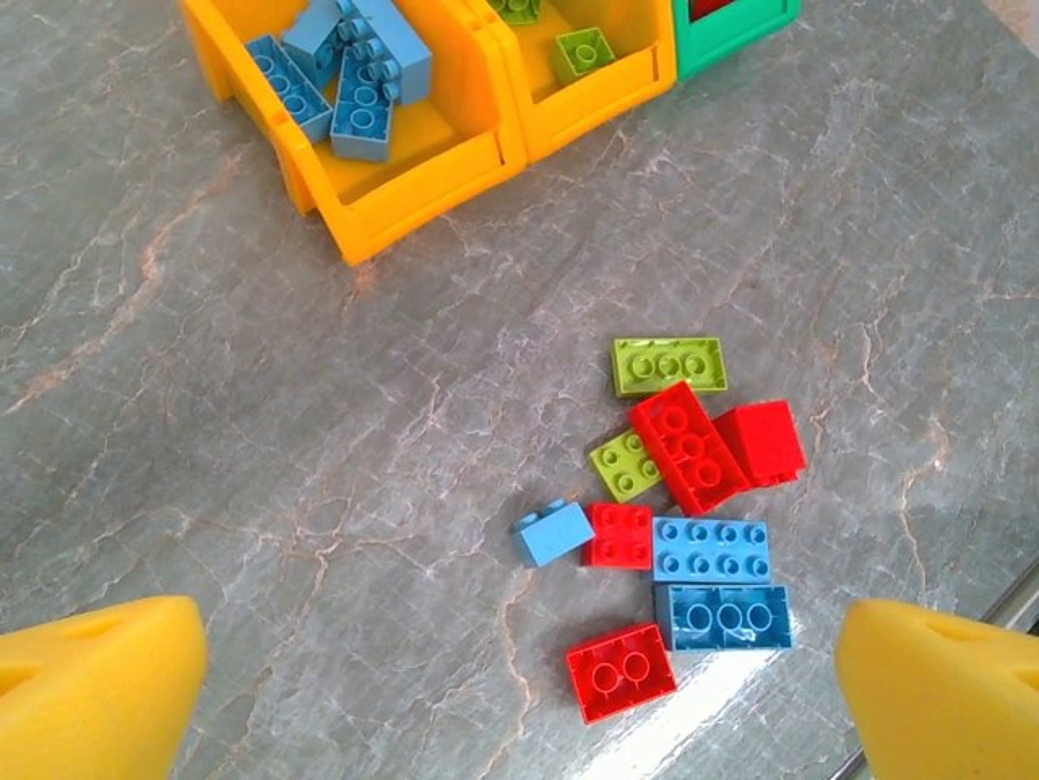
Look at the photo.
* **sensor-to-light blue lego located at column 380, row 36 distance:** 34cm
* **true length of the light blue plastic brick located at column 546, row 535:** 4cm
